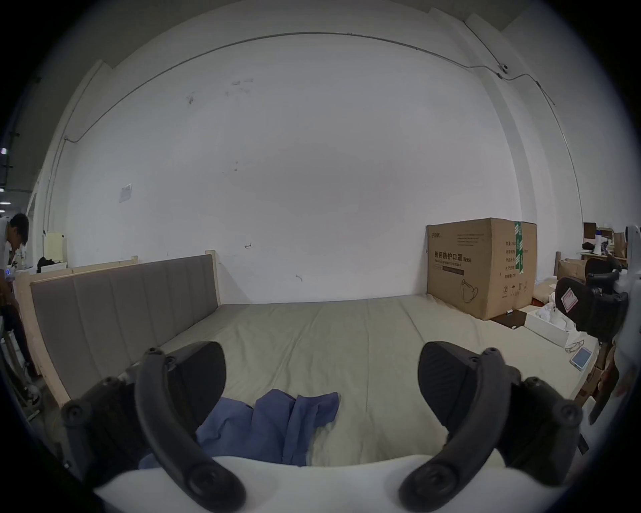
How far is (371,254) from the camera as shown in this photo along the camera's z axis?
4.079 feet

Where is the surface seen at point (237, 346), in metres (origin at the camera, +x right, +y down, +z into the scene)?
(-0.328, 0.351, 0.647)

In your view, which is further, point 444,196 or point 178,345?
point 444,196

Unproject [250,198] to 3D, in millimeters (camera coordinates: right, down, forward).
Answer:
(-475, -398, 1193)

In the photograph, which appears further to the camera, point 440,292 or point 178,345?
point 440,292

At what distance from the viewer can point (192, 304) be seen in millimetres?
863

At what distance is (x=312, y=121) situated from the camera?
1155 mm

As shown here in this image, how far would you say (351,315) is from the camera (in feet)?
3.161

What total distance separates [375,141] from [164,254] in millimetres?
1844

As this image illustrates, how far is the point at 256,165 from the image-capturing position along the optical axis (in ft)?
3.853

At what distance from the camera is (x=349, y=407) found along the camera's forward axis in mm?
357

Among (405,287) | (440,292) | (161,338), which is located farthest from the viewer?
(405,287)

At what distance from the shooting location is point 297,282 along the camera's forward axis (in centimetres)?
124.3

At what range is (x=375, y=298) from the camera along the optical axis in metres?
1.269

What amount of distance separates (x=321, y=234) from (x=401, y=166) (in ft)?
2.515

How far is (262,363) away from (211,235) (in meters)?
1.014

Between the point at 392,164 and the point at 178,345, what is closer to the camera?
the point at 178,345

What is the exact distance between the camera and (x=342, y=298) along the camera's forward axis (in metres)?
1.259

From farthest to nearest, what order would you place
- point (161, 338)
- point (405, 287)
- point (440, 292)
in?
point (405, 287) → point (440, 292) → point (161, 338)

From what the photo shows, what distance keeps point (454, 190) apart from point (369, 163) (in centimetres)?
73.5

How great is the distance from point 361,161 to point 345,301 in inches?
37.88

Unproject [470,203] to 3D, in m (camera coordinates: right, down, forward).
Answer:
(1.251, -0.451, 1.221)

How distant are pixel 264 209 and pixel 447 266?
4.065 ft
